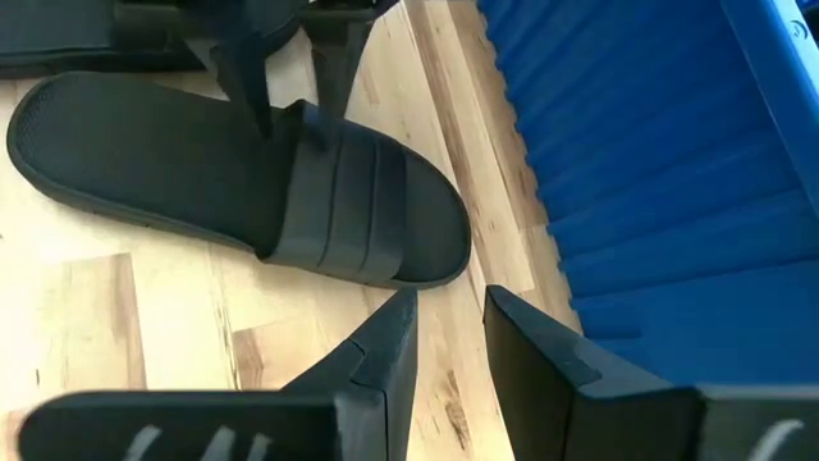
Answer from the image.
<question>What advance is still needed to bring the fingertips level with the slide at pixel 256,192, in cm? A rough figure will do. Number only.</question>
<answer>13</answer>
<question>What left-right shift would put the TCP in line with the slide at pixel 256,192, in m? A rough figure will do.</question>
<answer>left: 0.10</answer>
